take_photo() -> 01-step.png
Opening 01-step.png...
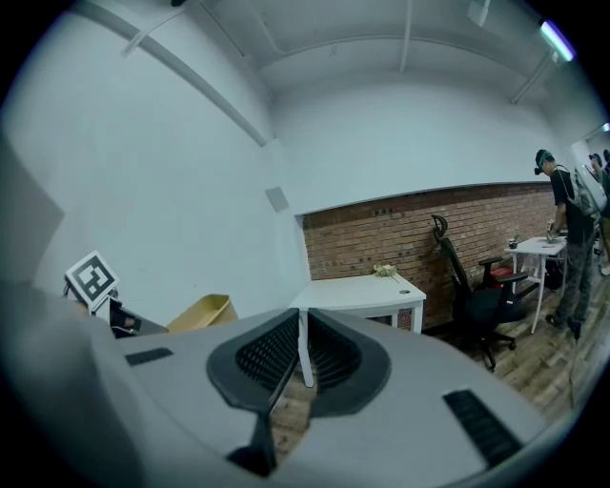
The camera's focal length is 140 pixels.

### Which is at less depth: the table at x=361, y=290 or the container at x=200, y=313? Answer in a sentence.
Between the table at x=361, y=290 and the container at x=200, y=313, the lens is nearest to the container.

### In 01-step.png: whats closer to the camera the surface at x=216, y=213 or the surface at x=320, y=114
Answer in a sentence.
For the surface at x=216, y=213 versus the surface at x=320, y=114, closer to the camera is the surface at x=216, y=213.

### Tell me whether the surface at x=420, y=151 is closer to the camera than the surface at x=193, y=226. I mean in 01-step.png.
No

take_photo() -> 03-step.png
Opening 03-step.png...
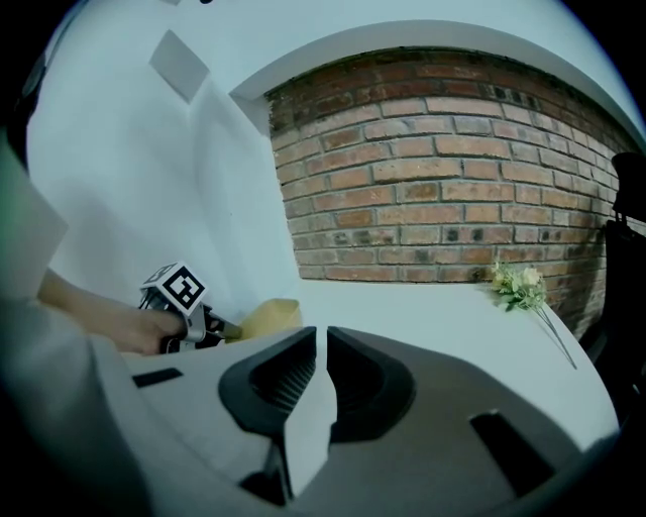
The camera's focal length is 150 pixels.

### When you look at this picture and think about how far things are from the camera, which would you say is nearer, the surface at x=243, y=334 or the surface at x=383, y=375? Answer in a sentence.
Out of the surface at x=243, y=334 and the surface at x=383, y=375, closest to the camera is the surface at x=383, y=375.

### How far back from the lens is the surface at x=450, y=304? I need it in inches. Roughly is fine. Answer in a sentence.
Along the camera's viewing axis, the surface at x=450, y=304 is 12 inches out.

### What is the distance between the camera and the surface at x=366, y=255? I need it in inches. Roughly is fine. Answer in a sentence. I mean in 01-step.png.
The range from the camera to the surface at x=366, y=255 is 51 inches.

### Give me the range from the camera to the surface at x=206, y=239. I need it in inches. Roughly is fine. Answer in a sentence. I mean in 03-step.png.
The z-distance from the camera to the surface at x=206, y=239 is 14 inches.

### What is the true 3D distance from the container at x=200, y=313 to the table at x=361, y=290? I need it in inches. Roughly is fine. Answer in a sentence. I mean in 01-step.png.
distance from the container at x=200, y=313 to the table at x=361, y=290 is roughly 37 inches

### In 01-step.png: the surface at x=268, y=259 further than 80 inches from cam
No

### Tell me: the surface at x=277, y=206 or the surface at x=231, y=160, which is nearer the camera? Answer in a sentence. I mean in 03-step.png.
Comparing how far the surface at x=277, y=206 and the surface at x=231, y=160 are from the camera, the nearer is the surface at x=231, y=160.

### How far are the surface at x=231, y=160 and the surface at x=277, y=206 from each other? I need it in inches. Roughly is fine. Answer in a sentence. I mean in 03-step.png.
The estimated distance from the surface at x=277, y=206 to the surface at x=231, y=160 is 8 inches.

